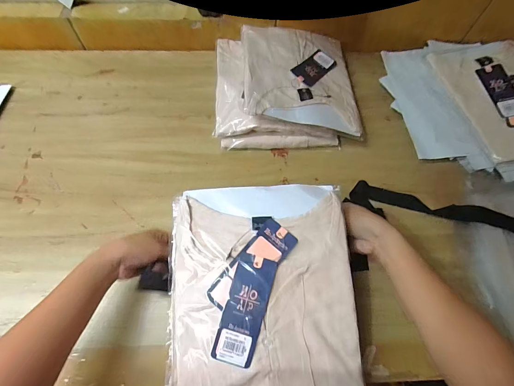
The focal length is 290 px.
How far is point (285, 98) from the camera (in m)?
0.491
